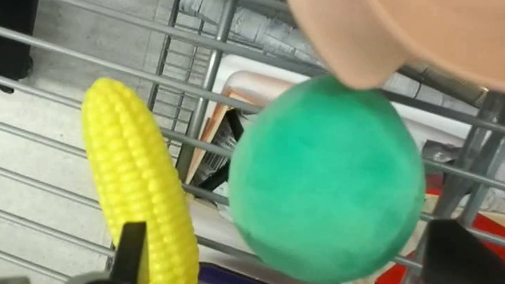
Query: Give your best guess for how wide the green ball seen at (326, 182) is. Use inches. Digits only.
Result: 2.6
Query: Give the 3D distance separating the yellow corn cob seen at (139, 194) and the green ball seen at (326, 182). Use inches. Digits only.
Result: 2.8
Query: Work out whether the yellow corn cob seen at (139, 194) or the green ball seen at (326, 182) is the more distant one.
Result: yellow corn cob
